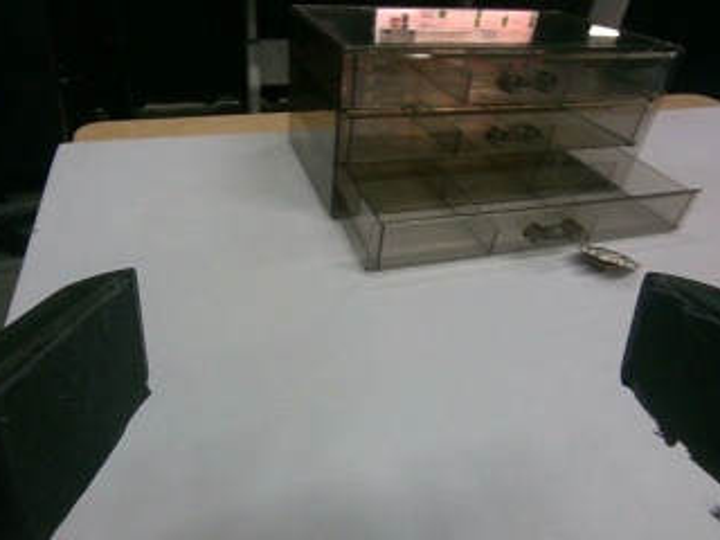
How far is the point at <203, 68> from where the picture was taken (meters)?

about 1.616 meters

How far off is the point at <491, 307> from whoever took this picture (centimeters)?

about 26.6 centimeters

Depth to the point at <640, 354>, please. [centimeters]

about 8.5 centimeters

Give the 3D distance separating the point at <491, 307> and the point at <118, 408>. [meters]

about 0.219 meters

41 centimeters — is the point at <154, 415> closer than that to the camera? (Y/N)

Y

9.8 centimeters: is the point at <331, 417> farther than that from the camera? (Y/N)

Y

